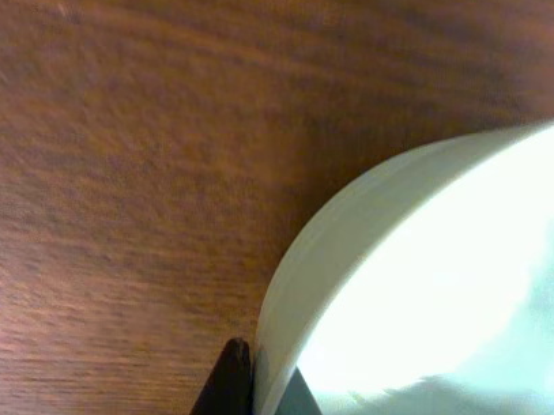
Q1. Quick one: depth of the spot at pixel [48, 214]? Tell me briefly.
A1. About 96 mm from the camera.

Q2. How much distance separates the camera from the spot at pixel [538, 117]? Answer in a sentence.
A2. The spot at pixel [538, 117] sits about 114 mm away.

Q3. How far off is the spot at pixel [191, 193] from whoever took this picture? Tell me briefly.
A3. Around 101 mm.

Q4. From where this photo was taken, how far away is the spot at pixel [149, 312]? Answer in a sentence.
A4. The spot at pixel [149, 312] sits about 107 mm away.

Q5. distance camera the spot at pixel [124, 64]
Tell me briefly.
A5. Around 92 mm.

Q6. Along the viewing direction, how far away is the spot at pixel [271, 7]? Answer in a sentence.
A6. That's 95 mm.

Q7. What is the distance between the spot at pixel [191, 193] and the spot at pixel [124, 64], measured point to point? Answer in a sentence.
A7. It's about 31 mm.

